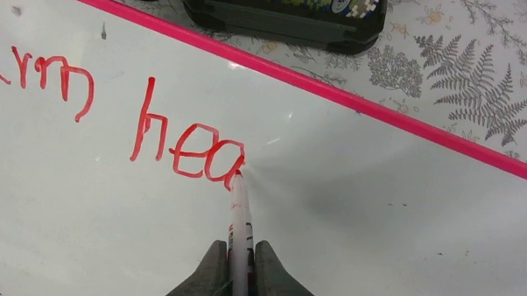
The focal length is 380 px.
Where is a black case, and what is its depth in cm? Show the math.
Pixel: (238, 14)
Edge pixels: (193, 21), (383, 21)
Apparent size = 383 - 193 = 190 px
Physical size ≈ 20.0 cm
Depth = focal length · physical size / apparent size = 380 · 20.0 / 190 = 40.0 cm
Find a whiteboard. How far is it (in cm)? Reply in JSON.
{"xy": [416, 226], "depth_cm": 19.2}
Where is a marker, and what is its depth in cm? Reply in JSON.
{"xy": [241, 228], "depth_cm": 14.1}
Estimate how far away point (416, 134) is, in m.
0.172
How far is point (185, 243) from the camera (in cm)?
24.3
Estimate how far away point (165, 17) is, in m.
0.431
